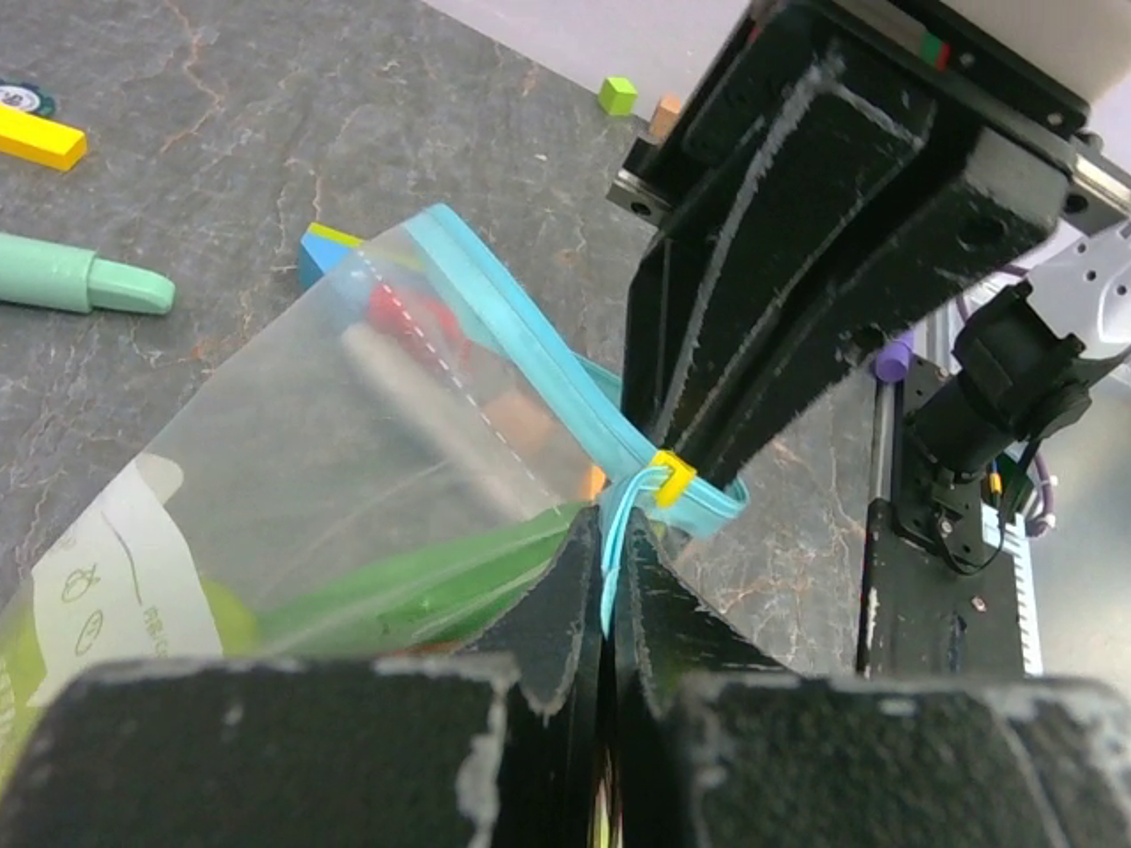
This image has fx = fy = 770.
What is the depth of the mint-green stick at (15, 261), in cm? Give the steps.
Actual span ≈ 3.1 cm
Opposite edges: (8, 300), (20, 237)
Span in the image = sqrt((20 - 8)^2 + (300 - 237)^2) = 64 px
Distance = focal length * actual span / span in the image = 770 * 3.1 / 64 = 37.3 cm
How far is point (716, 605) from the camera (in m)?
0.430
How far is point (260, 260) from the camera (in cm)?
45.6
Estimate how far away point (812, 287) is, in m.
0.155
